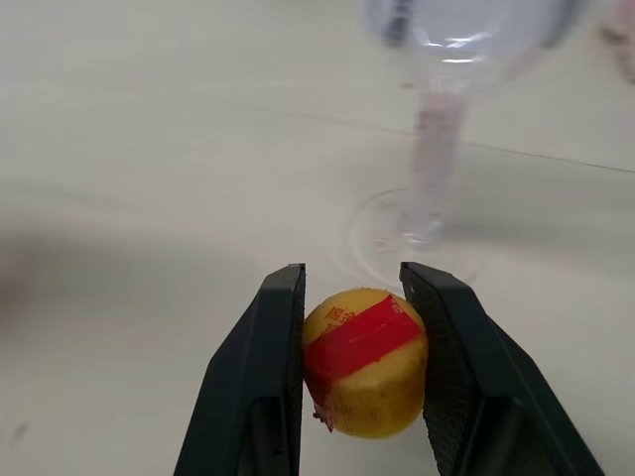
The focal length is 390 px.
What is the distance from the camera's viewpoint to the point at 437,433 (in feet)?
0.24

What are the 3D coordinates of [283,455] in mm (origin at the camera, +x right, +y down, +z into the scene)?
(-5, 35, 62)

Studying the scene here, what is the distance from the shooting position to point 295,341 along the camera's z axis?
0.238ft

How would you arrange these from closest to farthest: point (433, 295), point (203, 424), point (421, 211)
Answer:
point (203, 424)
point (433, 295)
point (421, 211)

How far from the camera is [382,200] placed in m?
0.23

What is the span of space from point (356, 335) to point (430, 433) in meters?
0.03

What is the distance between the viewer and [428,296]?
0.264 feet

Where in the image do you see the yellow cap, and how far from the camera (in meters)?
(363, 360), 0.072 meters

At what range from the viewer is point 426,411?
8.0 centimetres

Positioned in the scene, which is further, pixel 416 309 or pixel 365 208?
pixel 365 208

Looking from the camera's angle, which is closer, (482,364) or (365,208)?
(482,364)

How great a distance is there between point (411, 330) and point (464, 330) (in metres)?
0.01

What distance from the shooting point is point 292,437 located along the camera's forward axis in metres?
0.06

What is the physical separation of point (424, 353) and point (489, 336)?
0.044 feet

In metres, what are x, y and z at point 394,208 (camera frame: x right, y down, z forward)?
(0.047, -0.016, 0.228)

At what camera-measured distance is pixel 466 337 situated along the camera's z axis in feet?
0.22

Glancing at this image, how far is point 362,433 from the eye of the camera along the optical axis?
7.4 cm

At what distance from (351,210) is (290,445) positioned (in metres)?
0.18
